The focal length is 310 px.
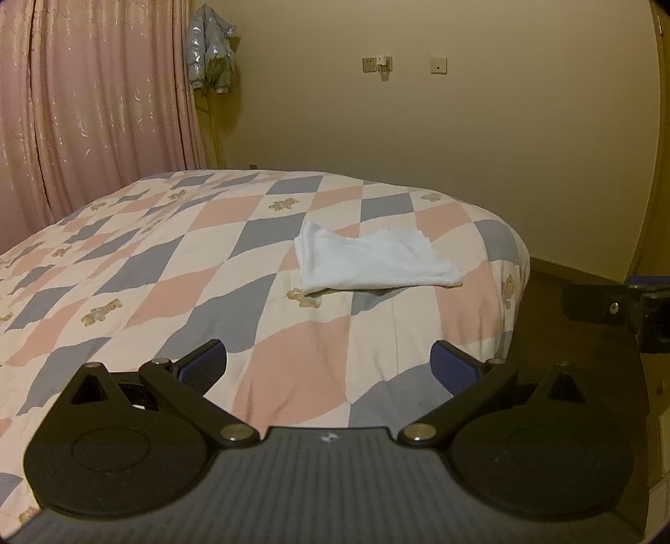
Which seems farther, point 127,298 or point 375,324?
point 127,298

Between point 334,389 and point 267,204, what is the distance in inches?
21.61

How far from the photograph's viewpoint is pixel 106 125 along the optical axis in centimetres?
139.8

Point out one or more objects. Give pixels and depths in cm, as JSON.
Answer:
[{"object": "folded white garment", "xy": [372, 261], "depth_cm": 48.9}, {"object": "diamond-patterned quilt", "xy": [176, 293], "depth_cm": 46.7}]

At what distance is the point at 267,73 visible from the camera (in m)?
1.828

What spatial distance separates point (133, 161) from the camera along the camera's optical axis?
1.645m

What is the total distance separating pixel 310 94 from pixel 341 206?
141.2cm

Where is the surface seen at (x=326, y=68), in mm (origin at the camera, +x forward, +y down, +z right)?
(1616, -1191, -3)

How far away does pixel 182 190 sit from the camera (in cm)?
107.0

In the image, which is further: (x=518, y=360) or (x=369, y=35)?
(x=369, y=35)

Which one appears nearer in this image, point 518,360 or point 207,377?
point 207,377

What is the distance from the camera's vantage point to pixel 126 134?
1.545 metres

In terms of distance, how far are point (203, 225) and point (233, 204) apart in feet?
0.367

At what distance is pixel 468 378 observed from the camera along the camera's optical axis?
9.8cm

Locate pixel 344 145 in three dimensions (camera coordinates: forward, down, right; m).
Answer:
(1.814, -0.737, 0.105)

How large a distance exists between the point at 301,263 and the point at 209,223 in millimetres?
281

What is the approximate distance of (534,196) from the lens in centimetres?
135.2

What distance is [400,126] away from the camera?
157.6 centimetres
